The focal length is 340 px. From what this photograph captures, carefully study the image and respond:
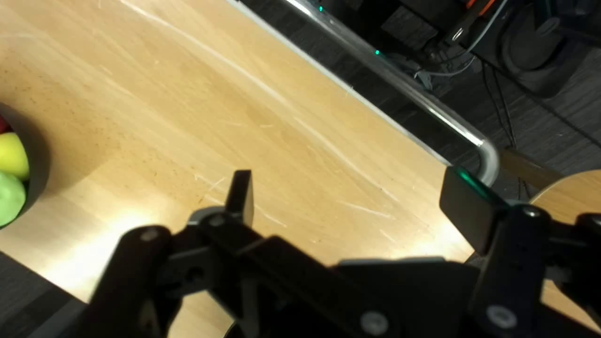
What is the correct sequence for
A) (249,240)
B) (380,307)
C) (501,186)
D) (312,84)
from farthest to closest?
(501,186) > (312,84) > (249,240) > (380,307)

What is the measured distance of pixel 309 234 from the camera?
1.489 feet

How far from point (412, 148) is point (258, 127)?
0.642 feet

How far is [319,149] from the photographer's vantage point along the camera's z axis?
1.429ft

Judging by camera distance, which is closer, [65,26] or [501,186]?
[65,26]

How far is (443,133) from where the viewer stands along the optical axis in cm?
122.2

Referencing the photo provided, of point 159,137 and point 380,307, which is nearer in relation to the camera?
point 380,307

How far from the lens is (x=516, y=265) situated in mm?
83

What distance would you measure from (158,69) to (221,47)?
8.5 cm

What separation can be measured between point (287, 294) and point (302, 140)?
36.2 centimetres

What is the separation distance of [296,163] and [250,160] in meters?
0.060

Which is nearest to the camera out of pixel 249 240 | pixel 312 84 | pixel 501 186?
pixel 249 240

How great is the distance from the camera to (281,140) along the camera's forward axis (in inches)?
17.18

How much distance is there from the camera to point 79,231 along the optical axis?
47.4 cm

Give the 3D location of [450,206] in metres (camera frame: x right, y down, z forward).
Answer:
(0.066, 0.016, 0.153)

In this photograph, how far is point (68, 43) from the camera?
0.439 meters

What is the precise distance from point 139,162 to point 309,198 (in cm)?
22.8

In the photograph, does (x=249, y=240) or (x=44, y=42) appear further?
(x=44, y=42)

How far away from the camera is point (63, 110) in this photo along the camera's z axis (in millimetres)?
451

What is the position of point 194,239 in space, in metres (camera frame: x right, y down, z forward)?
(-0.033, 0.021, 0.107)

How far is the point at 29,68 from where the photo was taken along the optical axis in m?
0.449

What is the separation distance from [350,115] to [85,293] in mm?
443

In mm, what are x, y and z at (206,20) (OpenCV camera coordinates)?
(-117, -185, 423)
